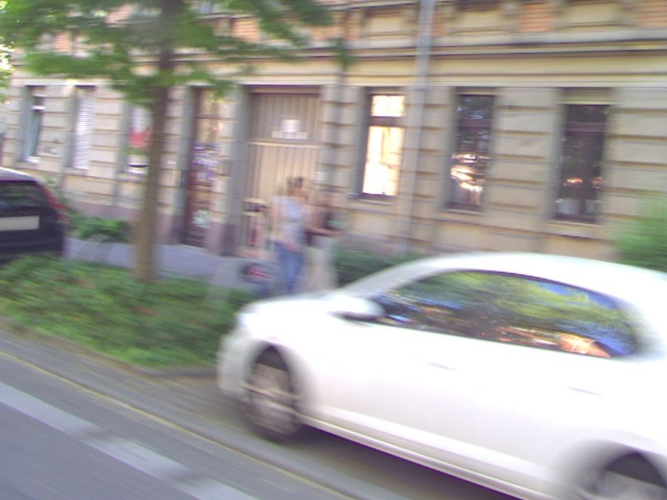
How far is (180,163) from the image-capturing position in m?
16.7

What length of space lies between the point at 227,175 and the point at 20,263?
22.7 feet

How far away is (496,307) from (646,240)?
5288 mm

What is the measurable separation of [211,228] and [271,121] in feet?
8.46

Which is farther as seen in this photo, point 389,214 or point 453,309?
point 389,214

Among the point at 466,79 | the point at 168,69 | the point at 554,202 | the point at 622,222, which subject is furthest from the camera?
the point at 466,79

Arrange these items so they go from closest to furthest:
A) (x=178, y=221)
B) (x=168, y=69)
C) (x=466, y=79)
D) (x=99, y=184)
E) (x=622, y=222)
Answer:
1. (x=168, y=69)
2. (x=622, y=222)
3. (x=466, y=79)
4. (x=178, y=221)
5. (x=99, y=184)

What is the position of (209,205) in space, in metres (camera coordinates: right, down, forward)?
(-2.69, -0.98, 16.39)

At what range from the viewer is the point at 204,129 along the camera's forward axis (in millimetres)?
17113

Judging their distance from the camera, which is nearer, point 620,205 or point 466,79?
point 620,205

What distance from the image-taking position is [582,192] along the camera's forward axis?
10508mm

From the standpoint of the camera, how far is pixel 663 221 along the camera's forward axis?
8.17m

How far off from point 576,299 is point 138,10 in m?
5.65

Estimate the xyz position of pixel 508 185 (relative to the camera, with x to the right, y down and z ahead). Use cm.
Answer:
(286, -101, 1109)

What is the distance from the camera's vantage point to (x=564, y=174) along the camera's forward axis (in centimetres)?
1240

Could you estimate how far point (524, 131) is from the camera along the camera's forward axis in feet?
35.7

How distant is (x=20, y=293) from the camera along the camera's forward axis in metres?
7.99

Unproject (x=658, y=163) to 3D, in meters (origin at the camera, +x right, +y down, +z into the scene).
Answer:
(4.68, -1.21, 9.45)

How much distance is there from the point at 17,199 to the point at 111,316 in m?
3.60

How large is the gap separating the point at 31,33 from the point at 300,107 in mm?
5898

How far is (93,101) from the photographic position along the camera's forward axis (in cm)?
1936

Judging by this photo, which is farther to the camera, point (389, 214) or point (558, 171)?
point (389, 214)

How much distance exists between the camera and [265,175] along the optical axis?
16.0 metres
